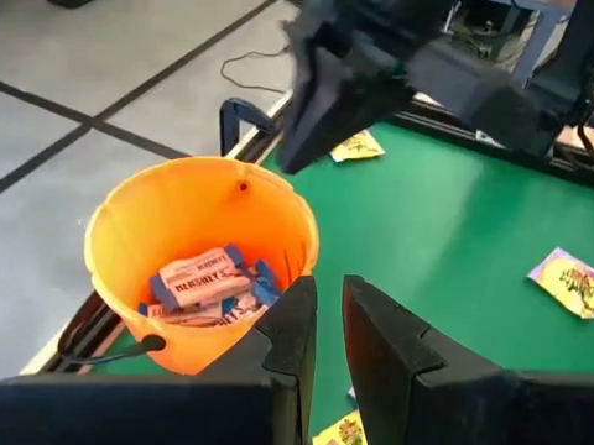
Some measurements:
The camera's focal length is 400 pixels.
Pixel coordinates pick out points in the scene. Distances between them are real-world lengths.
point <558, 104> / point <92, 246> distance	0.57 meters
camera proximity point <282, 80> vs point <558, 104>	point <558, 104>
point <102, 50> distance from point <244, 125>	2.46 meters
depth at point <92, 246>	0.29 meters
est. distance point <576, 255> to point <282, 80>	2.25 meters
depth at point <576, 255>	0.51 meters
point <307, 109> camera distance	0.21 meters
